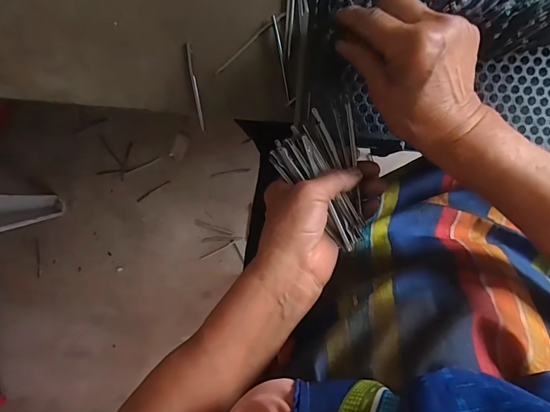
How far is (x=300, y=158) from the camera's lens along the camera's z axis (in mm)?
317

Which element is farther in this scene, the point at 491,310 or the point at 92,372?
the point at 92,372

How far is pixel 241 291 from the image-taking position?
0.28 meters

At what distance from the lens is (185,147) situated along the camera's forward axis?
0.95m

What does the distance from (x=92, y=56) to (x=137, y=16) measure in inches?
2.80

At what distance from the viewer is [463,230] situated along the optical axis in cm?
38.7

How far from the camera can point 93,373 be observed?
3.155 feet

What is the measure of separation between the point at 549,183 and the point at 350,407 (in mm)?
197

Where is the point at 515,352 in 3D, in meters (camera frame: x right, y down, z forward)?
(0.149, 0.091, 0.229)

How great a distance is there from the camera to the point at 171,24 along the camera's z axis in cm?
43.7

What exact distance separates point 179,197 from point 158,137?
0.532ft

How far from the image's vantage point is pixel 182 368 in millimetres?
272

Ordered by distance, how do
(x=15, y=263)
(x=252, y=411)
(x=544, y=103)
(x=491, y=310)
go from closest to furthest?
(x=252, y=411) → (x=491, y=310) → (x=544, y=103) → (x=15, y=263)

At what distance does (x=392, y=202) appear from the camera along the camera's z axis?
42.2cm

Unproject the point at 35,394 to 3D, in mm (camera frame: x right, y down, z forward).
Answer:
(-604, 477, 936)

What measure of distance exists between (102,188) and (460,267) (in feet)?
2.97

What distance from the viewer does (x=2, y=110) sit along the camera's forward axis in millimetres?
923

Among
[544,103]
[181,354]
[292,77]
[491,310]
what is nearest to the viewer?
[491,310]

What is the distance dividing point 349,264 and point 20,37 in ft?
1.50

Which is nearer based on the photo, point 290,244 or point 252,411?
point 252,411

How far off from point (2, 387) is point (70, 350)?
0.646ft

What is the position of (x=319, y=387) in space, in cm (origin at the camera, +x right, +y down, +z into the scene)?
(2.6, 10.7, 21.8)
